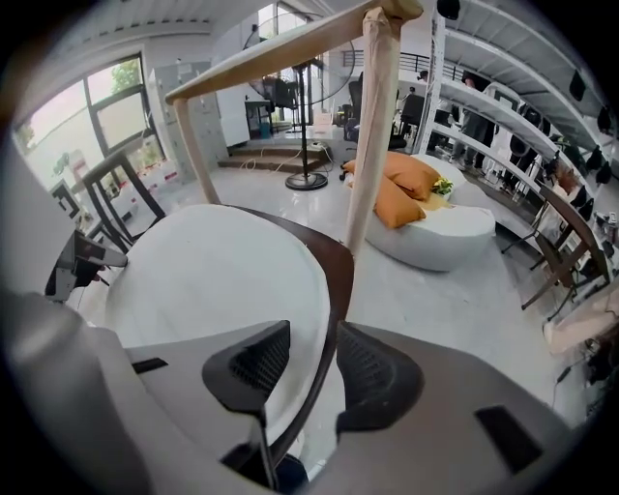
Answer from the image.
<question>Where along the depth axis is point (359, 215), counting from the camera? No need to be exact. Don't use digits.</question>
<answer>One hundred sixty-eight millimetres.</answer>
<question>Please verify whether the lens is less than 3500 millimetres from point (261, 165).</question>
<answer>Yes.</answer>
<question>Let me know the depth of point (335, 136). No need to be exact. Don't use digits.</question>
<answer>One thousand eight hundred forty-seven millimetres.</answer>
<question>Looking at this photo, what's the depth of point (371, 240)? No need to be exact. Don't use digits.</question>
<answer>Seven hundred forty-seven millimetres.</answer>
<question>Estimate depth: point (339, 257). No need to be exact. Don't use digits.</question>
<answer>One hundred eighty-nine millimetres.</answer>
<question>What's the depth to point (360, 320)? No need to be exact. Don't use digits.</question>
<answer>Five hundred twenty-seven millimetres.</answer>
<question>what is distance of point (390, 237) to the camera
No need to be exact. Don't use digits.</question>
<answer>Six hundred thirty-four millimetres.</answer>
